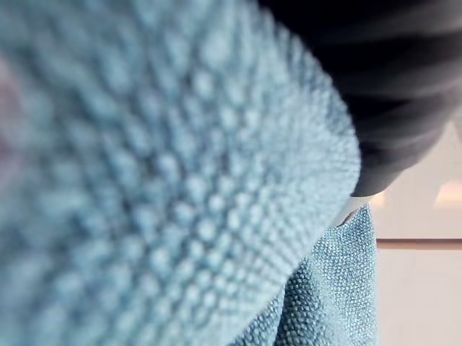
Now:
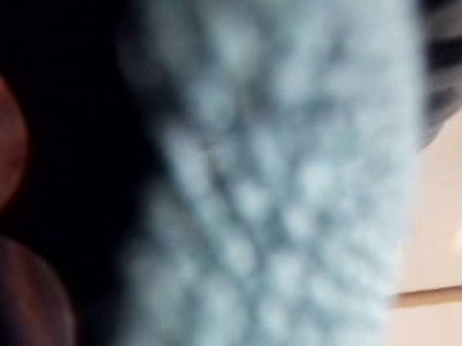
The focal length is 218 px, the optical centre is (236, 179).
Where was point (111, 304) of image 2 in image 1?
on the gripper
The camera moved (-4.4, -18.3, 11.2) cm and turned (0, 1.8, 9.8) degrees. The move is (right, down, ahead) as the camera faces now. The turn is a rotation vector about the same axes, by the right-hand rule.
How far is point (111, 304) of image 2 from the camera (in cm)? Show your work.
Same point in image 1: it moves with the camera, so can't triangulate
Estimated depth ≈ 3.4 cm
